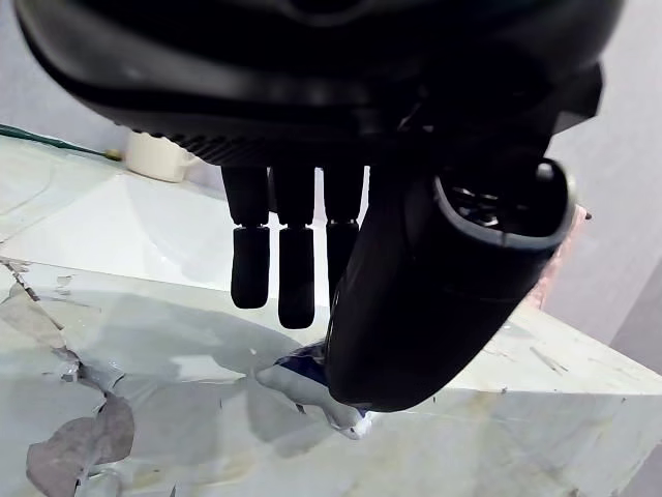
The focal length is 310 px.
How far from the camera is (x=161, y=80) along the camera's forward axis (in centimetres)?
4.3

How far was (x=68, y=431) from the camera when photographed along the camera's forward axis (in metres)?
0.099

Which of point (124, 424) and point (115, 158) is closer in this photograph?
point (124, 424)

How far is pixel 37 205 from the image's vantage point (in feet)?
0.762

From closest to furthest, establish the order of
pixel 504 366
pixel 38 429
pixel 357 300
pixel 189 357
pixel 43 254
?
pixel 357 300
pixel 38 429
pixel 189 357
pixel 43 254
pixel 504 366

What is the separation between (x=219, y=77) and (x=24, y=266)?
177 mm

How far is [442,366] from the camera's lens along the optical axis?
6.3 cm

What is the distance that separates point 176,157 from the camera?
441 millimetres

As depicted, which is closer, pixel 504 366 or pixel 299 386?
pixel 299 386

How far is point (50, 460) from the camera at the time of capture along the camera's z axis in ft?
0.316

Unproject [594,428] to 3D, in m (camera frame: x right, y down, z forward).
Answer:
(0.196, 0.133, 0.243)

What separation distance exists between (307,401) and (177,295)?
98 mm

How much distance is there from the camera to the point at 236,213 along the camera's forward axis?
124 millimetres

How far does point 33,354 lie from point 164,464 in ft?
0.191

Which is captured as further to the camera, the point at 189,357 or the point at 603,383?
the point at 603,383

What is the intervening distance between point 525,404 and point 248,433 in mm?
172

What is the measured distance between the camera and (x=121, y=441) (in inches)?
4.08

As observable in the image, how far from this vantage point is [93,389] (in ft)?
0.336

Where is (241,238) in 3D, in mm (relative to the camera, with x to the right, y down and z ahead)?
(-42, -8, 128)

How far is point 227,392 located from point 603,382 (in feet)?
1.069

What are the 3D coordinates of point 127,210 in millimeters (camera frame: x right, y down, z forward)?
(-265, -59, 384)

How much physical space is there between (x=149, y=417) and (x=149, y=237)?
37.7 cm

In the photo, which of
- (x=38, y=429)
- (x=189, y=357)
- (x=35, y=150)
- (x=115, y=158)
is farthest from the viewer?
(x=115, y=158)
